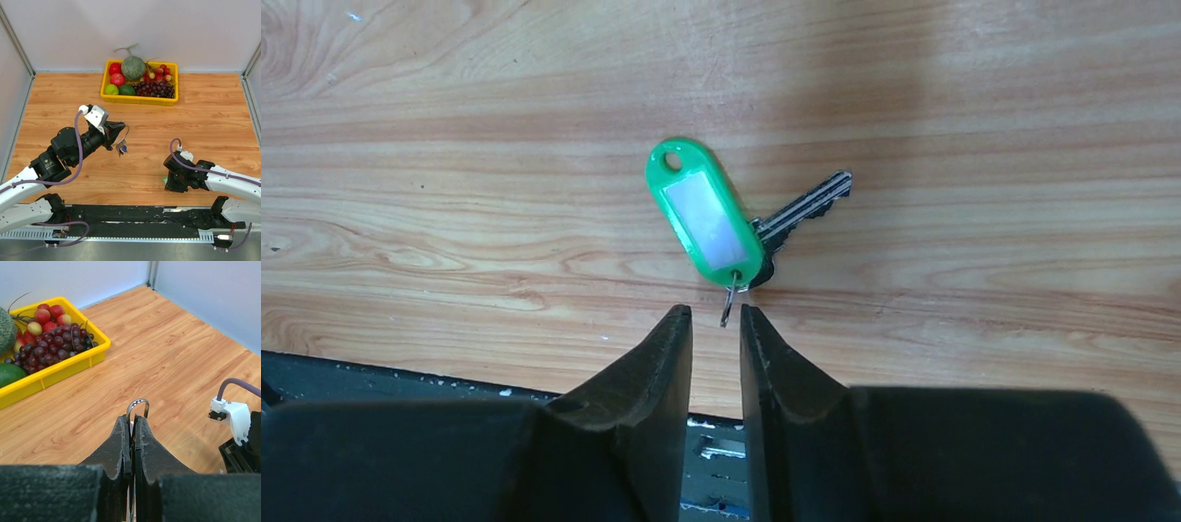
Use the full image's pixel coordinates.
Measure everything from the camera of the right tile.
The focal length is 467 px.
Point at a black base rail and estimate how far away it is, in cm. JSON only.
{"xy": [391, 375], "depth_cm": 25.4}
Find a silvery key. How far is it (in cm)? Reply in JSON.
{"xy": [803, 205], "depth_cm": 12.6}
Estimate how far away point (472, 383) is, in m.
0.236
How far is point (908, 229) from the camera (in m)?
0.124
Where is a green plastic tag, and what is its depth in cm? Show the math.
Position in the image: (703, 219)
Edge pixels: (665, 142), (742, 285)
Span in pixels = sqrt((742 - 665)**2 + (285 - 142)**2) = 162 px
True span ~ 4.9 cm
Distance = focal length * true span / span in pixels = 467 * 4.9 / 162 = 14.1 cm
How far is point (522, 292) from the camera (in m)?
0.184
